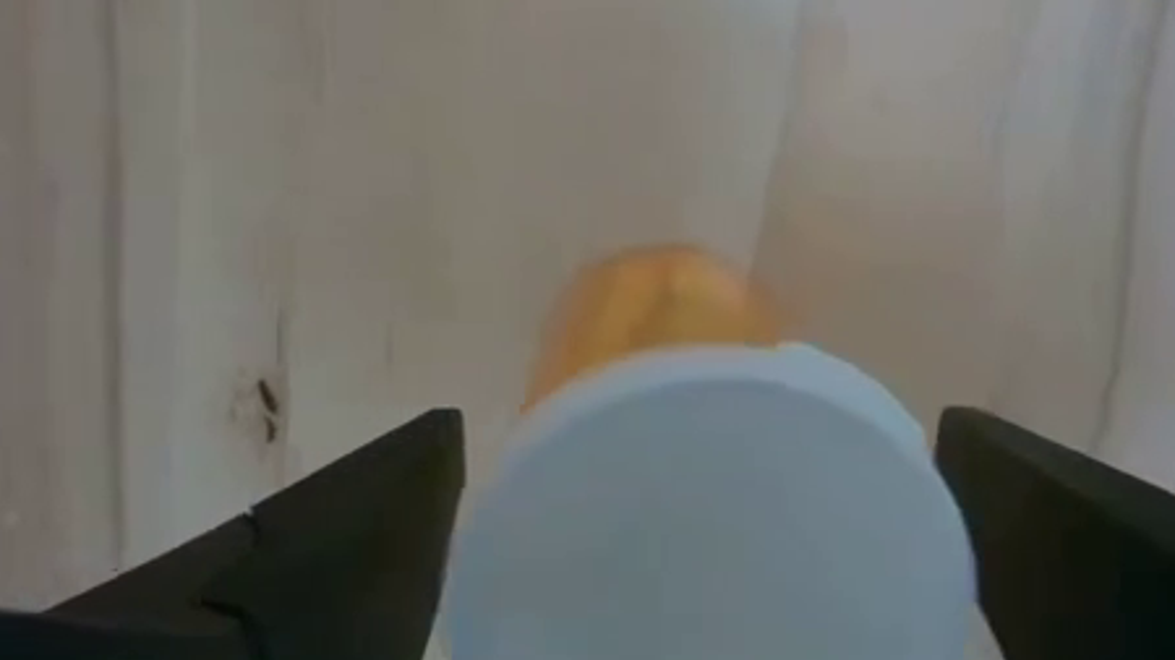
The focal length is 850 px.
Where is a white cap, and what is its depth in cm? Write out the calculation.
Pixel: (708, 588)
Endpoints: (455, 551), (970, 551)
Apparent span = 970 - 455 = 515 px
Real span ~ 4.2 cm
Depth = focal length * real span / apparent span = 850 * 4.2 / 515 = 6.9 cm
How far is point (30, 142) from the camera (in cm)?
12.4
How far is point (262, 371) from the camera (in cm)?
13.3
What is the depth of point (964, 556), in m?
0.070
